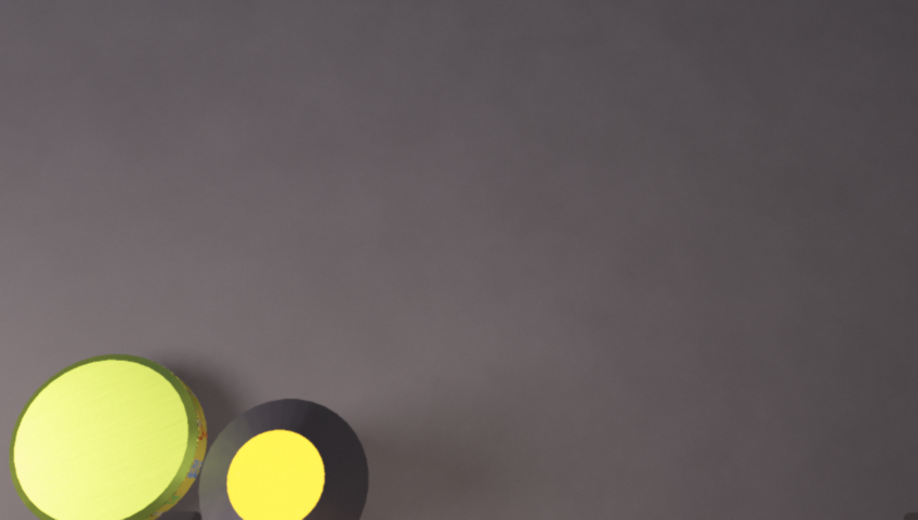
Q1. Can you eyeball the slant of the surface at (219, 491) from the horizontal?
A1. roughly 59 degrees

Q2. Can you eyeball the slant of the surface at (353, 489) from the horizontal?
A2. roughly 59 degrees

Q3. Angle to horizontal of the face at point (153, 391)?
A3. roughly 0 degrees

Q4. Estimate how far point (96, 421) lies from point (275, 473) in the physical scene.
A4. roughly 0.161 m

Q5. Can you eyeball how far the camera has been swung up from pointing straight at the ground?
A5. roughly 22 degrees

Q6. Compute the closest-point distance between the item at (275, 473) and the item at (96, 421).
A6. roughly 0.020 m

